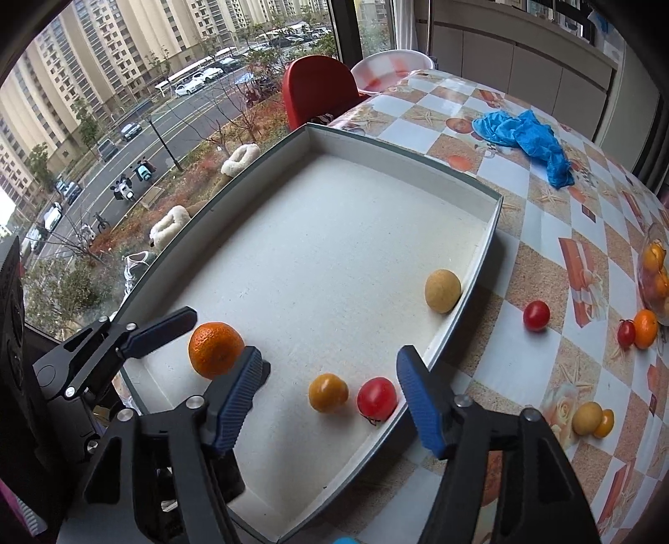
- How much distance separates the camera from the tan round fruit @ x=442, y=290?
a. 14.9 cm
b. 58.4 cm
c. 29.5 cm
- a
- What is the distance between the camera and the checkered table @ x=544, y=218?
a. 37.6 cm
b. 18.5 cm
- b
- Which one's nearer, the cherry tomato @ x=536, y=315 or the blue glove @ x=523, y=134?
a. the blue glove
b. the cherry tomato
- b
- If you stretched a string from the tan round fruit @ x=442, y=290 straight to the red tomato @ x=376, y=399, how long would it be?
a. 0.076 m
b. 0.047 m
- a
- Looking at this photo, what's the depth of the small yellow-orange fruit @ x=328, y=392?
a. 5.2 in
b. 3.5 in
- a
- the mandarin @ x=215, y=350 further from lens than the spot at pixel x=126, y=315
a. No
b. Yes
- a
